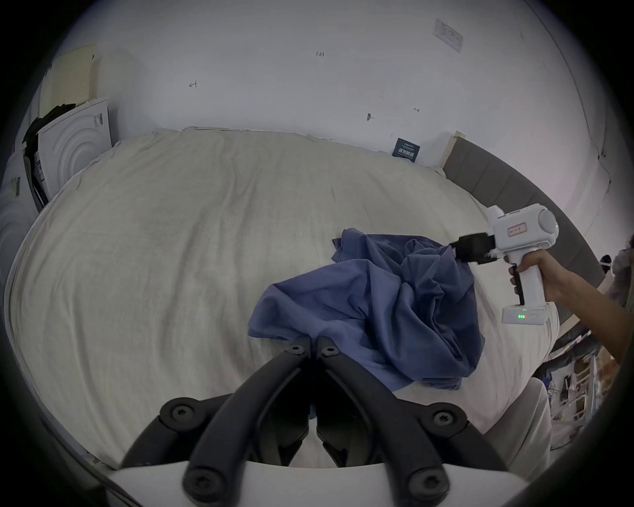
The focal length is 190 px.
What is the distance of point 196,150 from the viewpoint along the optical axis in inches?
17.62

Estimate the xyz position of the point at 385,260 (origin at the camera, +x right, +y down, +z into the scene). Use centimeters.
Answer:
(9.0, 0.8, 24.0)

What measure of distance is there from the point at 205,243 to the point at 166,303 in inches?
3.83

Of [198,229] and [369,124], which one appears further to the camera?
[369,124]

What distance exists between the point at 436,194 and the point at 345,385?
2.449 ft

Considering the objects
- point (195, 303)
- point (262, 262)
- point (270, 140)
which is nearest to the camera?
point (195, 303)

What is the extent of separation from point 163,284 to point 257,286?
12.0 centimetres

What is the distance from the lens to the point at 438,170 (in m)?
0.975

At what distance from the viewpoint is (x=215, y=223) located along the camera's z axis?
0.839 ft

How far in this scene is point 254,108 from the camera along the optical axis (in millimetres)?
747

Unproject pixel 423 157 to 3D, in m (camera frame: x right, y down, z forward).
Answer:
(0.703, -0.644, 1.020)

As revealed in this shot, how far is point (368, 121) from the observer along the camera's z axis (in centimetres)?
85.8

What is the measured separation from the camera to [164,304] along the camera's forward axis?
160 mm

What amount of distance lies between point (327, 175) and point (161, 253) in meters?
0.406

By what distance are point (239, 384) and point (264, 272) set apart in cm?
13.1

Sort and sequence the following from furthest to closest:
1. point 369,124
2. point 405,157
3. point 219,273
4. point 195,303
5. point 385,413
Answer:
point 405,157, point 369,124, point 219,273, point 195,303, point 385,413

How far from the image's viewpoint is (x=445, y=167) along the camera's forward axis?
3.076 ft

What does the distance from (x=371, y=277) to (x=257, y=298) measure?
0.129 meters

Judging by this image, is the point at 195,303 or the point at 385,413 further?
the point at 195,303

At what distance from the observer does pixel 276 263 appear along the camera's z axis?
238 millimetres

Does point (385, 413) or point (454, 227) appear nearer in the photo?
point (385, 413)

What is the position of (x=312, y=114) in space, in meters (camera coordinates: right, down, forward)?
(-0.024, -0.739, 0.811)

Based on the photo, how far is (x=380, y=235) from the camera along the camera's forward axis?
1.007 feet
